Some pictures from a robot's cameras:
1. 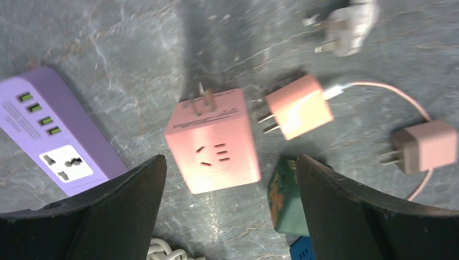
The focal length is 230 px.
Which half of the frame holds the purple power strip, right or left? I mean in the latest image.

Left

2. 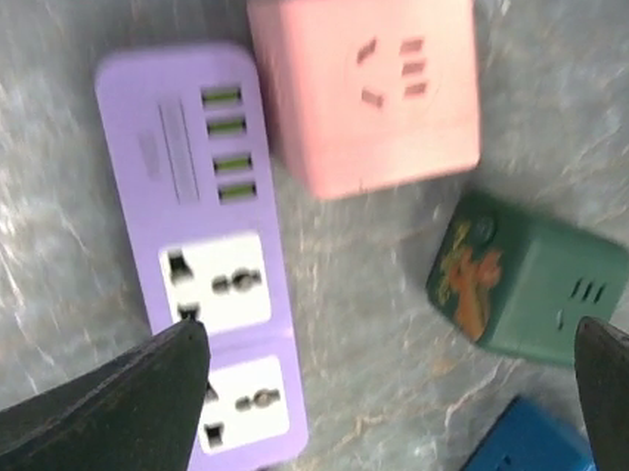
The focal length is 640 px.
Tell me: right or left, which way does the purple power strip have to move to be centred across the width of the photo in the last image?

Right

